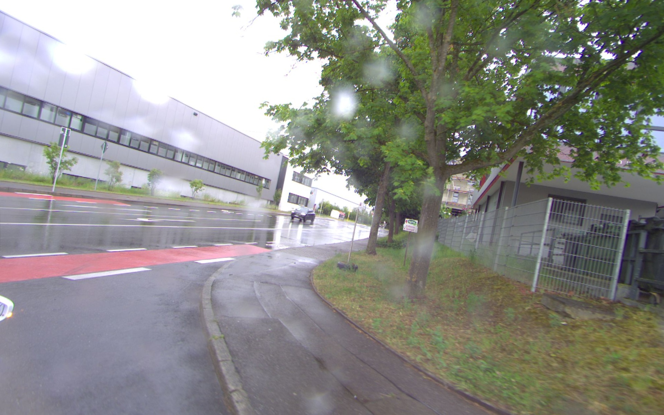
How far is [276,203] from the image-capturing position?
160 ft

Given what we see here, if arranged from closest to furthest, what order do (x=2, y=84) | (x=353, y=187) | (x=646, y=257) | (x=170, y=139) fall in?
(x=646, y=257) < (x=353, y=187) < (x=2, y=84) < (x=170, y=139)

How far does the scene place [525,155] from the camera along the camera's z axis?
7.76 meters

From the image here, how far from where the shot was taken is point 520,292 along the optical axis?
580 cm

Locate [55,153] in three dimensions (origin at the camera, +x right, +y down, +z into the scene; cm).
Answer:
(-1696, -370, 2080)

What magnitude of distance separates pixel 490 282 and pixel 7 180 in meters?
23.8

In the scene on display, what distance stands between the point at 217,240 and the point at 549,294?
35.2 ft

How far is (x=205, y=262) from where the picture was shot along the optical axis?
855 centimetres

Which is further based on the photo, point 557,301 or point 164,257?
point 164,257

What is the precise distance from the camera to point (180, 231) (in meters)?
13.3

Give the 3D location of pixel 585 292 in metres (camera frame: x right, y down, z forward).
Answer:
(4.68, 1.34, 6.33)

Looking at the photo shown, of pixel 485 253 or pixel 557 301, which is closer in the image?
pixel 557 301

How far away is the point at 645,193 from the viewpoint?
1437 centimetres

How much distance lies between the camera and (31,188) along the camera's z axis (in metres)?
17.0

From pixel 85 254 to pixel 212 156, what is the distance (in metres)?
35.3

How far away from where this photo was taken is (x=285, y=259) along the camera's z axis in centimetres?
1044

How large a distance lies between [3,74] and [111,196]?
11376 mm

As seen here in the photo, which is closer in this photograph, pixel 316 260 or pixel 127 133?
pixel 316 260

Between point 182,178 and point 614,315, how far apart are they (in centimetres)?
3874

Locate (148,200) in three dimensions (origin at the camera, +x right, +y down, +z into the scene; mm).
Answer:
(-12827, -1108, 23699)

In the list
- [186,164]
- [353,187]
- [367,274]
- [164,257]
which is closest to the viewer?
[164,257]

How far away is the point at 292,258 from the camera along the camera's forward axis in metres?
11.0

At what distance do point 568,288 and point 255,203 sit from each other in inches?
1659
